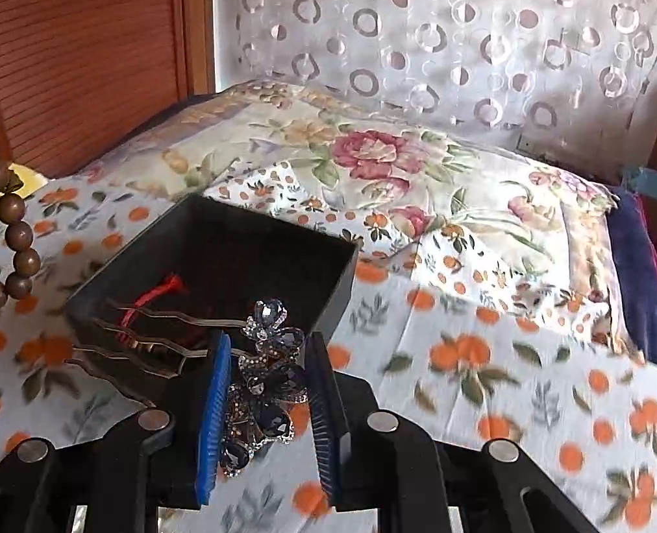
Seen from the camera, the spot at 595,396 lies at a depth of 23.0 centimeters.
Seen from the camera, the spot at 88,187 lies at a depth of 36.7 centimeters.
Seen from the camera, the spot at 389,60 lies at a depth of 179.5 centimeters.
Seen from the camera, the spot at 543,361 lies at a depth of 25.2 centimeters.
